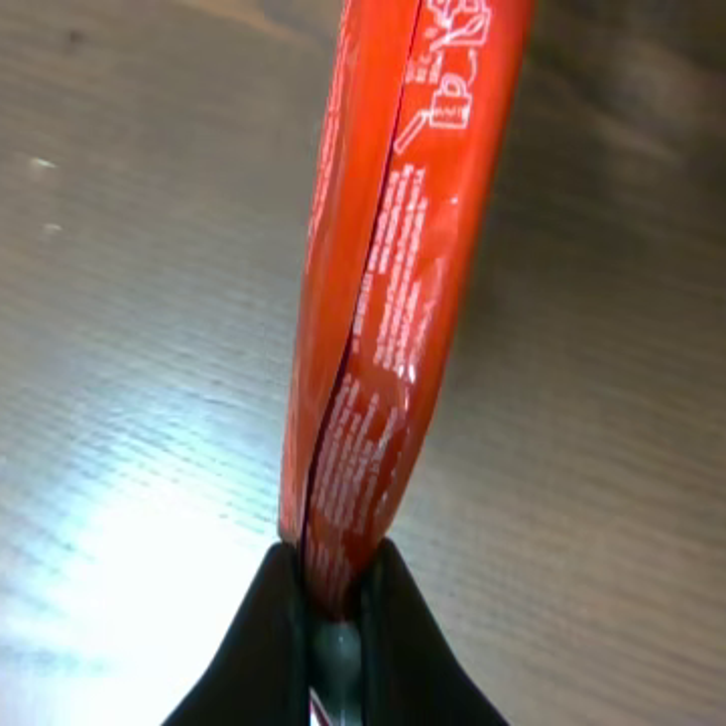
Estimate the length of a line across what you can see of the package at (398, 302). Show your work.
Real span ≈ 1.9 cm
Edge pixels: (304, 286), (457, 312)
Apparent span = sqrt((457 - 304)^2 + (312 - 286)^2) = 155 px
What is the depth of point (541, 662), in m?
0.174
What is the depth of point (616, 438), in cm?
16.7
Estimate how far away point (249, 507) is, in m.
0.180
